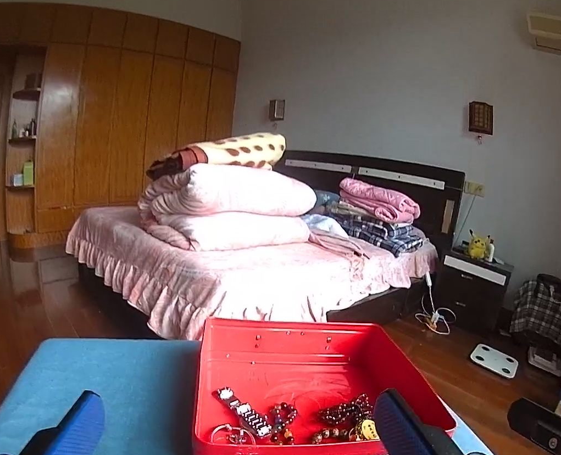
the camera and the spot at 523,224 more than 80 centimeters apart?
Yes.
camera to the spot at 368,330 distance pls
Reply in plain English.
The range from the camera to the spot at 368,330 is 46 centimeters.
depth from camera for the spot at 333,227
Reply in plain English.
Relative to the camera, the spot at 333,227 sits at a depth of 178 centimeters.
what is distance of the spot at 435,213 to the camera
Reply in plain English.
Relative to the camera, the spot at 435,213 sits at a depth of 243 centimeters.
